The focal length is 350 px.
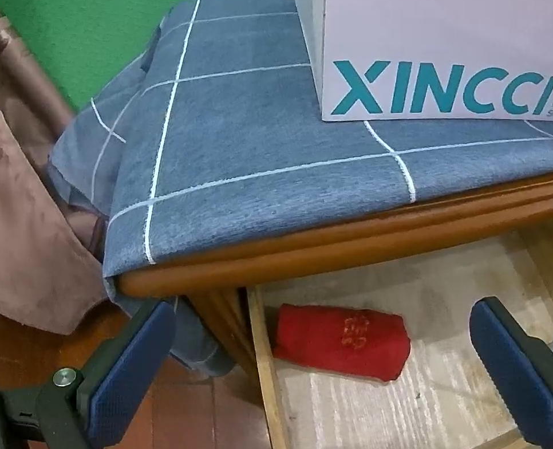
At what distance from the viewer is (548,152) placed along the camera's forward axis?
168 mm

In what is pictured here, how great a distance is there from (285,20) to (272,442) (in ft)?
1.28

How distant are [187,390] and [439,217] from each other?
565 mm

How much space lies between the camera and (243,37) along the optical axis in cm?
29.8

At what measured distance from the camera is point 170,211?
6.68 inches

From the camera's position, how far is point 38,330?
655 mm

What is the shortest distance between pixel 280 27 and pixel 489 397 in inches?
17.45

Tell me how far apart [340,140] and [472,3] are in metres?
0.11

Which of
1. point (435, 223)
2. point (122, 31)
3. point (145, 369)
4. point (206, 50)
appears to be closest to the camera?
point (145, 369)

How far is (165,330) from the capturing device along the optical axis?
0.10m

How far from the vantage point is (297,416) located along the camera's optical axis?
0.31 metres

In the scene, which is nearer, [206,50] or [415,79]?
[415,79]

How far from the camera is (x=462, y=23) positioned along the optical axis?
153mm

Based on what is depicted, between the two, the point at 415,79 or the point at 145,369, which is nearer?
the point at 145,369

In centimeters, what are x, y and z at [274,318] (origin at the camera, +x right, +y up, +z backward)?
(-0.3, -9.3, -34.2)

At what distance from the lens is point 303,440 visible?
297 mm

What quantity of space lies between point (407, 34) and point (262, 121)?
0.339ft

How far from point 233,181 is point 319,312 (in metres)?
0.20

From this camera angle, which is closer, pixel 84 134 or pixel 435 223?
pixel 435 223

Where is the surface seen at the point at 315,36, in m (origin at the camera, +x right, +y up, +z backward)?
(0.022, 0.119, -0.201)

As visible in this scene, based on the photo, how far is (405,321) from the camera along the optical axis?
359 mm

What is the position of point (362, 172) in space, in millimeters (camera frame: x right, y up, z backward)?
(42, 25, -166)

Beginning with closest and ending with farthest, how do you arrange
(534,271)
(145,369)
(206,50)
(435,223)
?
(145,369) < (435,223) < (206,50) < (534,271)
